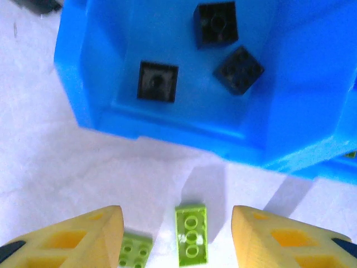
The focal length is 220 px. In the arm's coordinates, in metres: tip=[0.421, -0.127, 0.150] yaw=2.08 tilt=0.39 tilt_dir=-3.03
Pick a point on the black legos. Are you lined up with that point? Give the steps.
Black legos: at (157, 81)
Spot straight below the gripper: (156, 157)
Offset right in the picture ≈ 0.001 m
Offset up in the picture ≈ 0.071 m
Picture right, in the arm's axes = (cos(yaw), sin(yaw)) = (cos(2.08), sin(2.08)) = (-0.487, 0.873)
Picture up, in the arm's axes = (-sin(yaw), cos(yaw)) = (-0.873, -0.487)
Move = offset right · picture right + offset up · picture up = 0.001 · (-0.487, 0.873) + 0.071 · (-0.873, -0.487) = (-0.062, -0.034) m
Target = tip + move = (0.421, -0.127) + (-0.062, -0.034) = (0.359, -0.161) m
Length of the move = √((-0.062)² + (-0.034)²) = 0.071 m
Lined up (within 0.02 m)? 0.071 ≥ 0.02, so no
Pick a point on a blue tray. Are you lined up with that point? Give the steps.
Blue tray: at (168, 128)
Spot straight below the gripper: (156, 157)
Offset right in the picture ≈ 0.006 m
Offset up in the picture ≈ 0.032 m
Picture right, in the arm's axes = (cos(yaw), sin(yaw)) = (cos(2.08), sin(2.08)) = (-0.487, 0.873)
Picture up, in the arm's axes = (-sin(yaw), cos(yaw)) = (-0.873, -0.487)
Move = offset right · picture right + offset up · picture up = 0.006 · (-0.487, 0.873) + 0.032 · (-0.873, -0.487) = (-0.031, -0.010) m
Target = tip + move = (0.421, -0.127) + (-0.031, -0.010) = (0.390, -0.137) m
Length of the move = √((-0.031)² + (-0.010)²) = 0.033 m
Lined up (within 0.02 m)? 0.033 ≥ 0.02, so no
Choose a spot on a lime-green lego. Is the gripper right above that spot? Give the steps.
Lime-green lego: at (191, 231)
Spot straight below the gripper: (156, 157)
Offset right in the picture ≈ 0.033 m
Offset up in the picture ≈ -0.076 m
Picture right, in the arm's axes = (cos(yaw), sin(yaw)) = (cos(2.08), sin(2.08)) = (-0.487, 0.873)
Picture up, in the arm's axes = (-sin(yaw), cos(yaw)) = (-0.873, -0.487)
Move = offset right · picture right + offset up · picture up = 0.033 · (-0.487, 0.873) + (-0.076) · (-0.873, -0.487) = (0.050, 0.066) m
Target = tip + move = (0.421, -0.127) + (0.050, 0.066) = (0.471, -0.061) m
Length of the move = √(0.050² + 0.066²) = 0.083 m
Lined up (within 0.02 m)? 0.083 ≥ 0.02, so no
